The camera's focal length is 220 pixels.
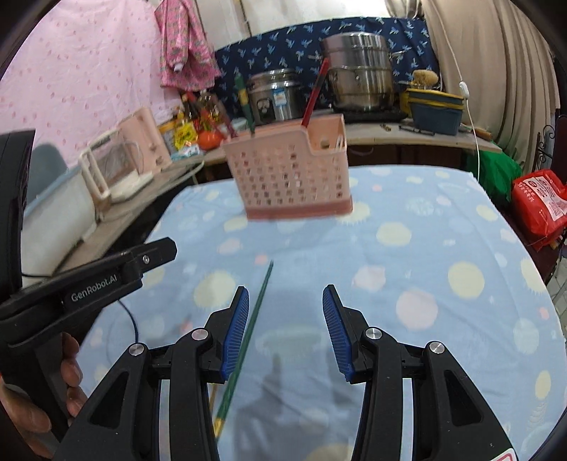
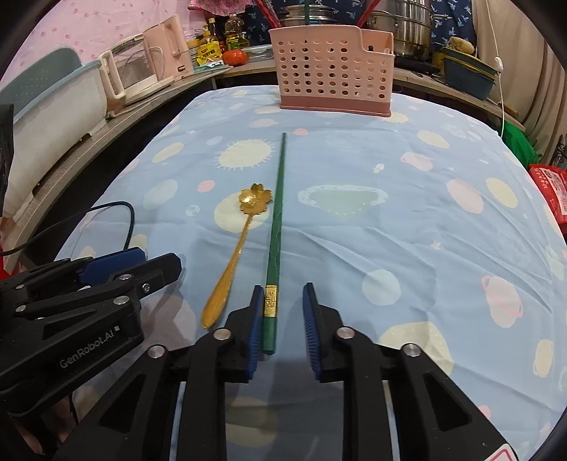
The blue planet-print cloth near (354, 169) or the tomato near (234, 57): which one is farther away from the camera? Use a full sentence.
Of the two, the blue planet-print cloth near (354, 169) and the tomato near (234, 57), the farther is the tomato.

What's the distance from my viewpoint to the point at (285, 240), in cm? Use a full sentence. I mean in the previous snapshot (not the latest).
Measured from the camera, the point at (285, 240) is 31.9 cm away.

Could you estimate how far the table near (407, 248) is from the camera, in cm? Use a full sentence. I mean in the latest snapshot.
The image puts the table near (407, 248) at a depth of 13.4 cm.

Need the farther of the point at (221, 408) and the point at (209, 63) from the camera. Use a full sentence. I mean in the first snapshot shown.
For the point at (221, 408) versus the point at (209, 63), the deeper object is the point at (209, 63).

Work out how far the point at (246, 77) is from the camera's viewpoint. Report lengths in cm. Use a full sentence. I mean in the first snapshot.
Looking through the camera, the point at (246, 77) is about 95.4 cm away.

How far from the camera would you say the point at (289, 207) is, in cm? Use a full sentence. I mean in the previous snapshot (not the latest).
Relative to the camera, the point at (289, 207) sits at a depth of 34.8 cm.

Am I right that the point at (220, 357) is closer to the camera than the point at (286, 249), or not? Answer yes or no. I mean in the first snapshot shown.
Yes.

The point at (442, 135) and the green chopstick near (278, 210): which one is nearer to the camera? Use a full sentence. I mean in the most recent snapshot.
For the point at (442, 135) versus the green chopstick near (278, 210), closer to the camera is the green chopstick near (278, 210).

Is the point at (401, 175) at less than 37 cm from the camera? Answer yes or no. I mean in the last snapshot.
Yes.

